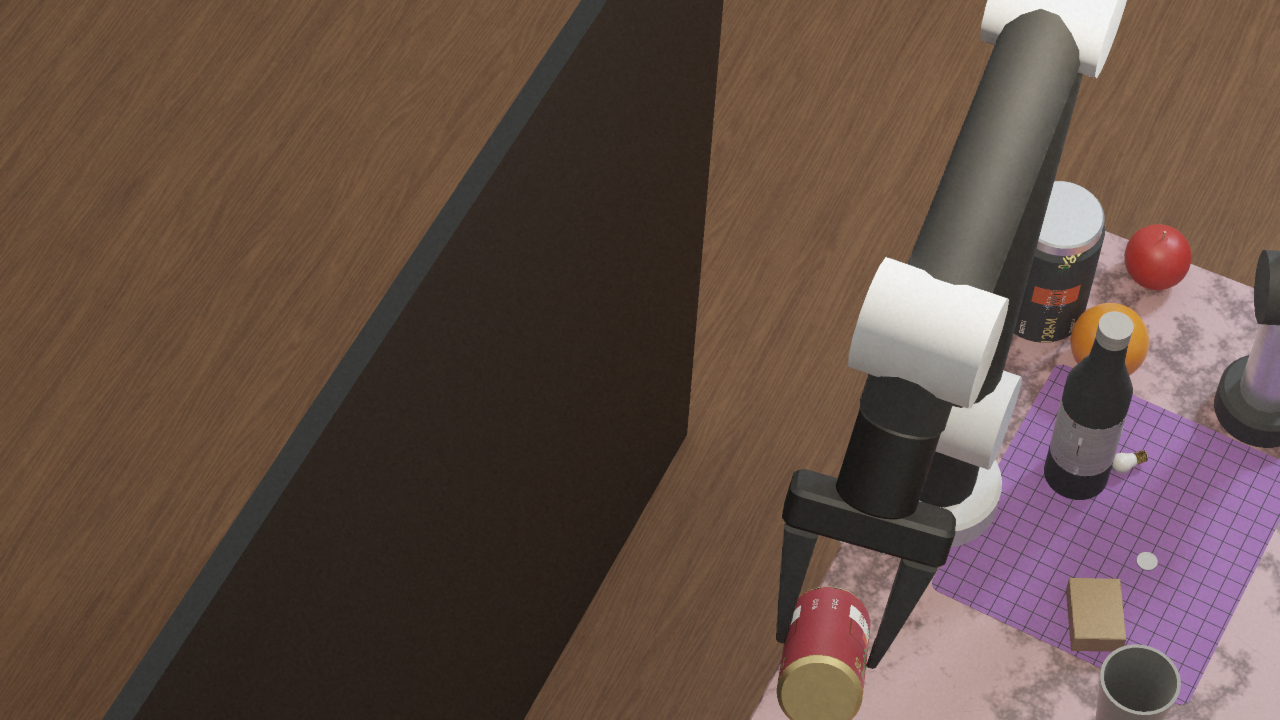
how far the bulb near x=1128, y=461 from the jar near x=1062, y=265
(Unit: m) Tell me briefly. 0.19 m
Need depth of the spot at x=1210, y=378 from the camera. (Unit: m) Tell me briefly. Close to 2.92 m.
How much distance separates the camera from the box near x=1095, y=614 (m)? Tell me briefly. About 2.74 m from the camera.
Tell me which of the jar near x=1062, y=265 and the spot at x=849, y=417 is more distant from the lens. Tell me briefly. The spot at x=849, y=417 is further.
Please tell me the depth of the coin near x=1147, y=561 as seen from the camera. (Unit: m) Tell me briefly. About 2.80 m from the camera.
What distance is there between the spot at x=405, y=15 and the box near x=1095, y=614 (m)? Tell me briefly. 1.62 m
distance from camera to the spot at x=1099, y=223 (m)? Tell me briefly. 2.83 m from the camera.
